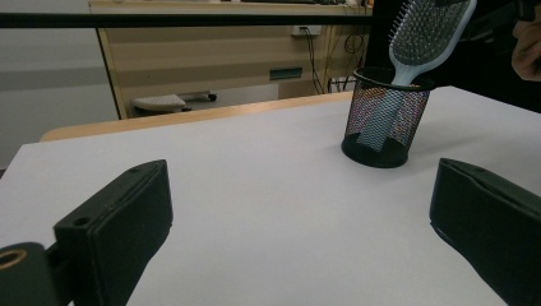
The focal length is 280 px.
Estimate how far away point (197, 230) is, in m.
0.231
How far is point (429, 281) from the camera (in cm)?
19.6
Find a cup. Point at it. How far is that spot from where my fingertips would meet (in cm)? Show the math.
Where the fingertips would meet: at (294, 171), depth ≈ 11.4 cm
Cup: at (388, 105), depth ≈ 29.4 cm
Forward = object depth - fingertip depth = 29.4 - 11.4 = 18.0 cm
Right of the fingertips ≈ 11.6 cm
Down from the fingertips ≈ -5.9 cm
Total distance = sqrt(forward^2 + right^2 + down^2) = sqrt(18.0^2 + 11.6^2 + (-5.9)^2) = 22.2 cm
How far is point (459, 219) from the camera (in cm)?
7.7
